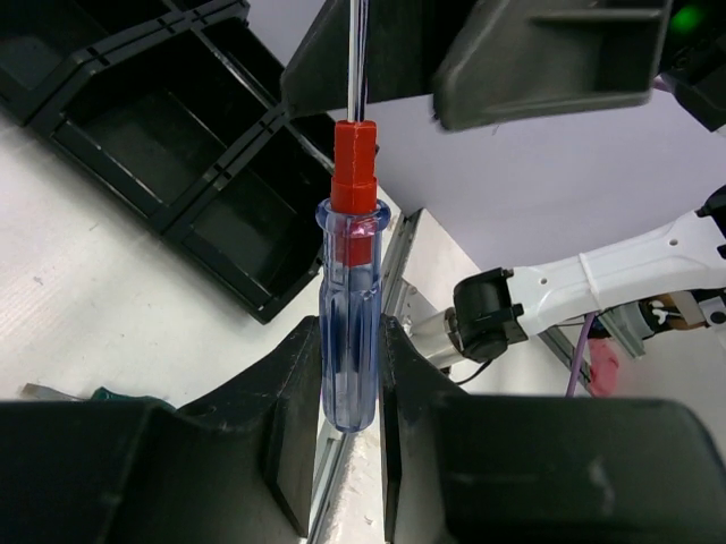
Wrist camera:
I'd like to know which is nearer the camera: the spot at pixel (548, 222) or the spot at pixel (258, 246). spot at pixel (258, 246)
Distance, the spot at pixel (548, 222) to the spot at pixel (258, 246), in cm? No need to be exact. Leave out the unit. 51
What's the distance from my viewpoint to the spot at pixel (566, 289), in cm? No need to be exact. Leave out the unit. 44
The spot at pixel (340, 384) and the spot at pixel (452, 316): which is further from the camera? spot at pixel (452, 316)
